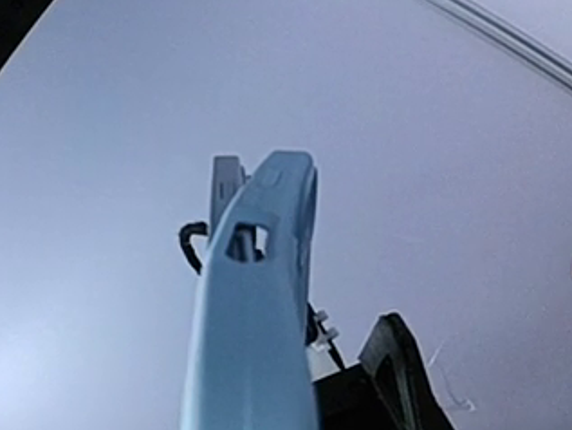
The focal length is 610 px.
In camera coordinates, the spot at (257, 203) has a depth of 10 cm.
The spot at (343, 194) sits 81 cm from the camera.
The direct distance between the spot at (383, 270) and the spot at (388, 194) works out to 10 cm.
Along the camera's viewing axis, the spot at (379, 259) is 80 cm out.
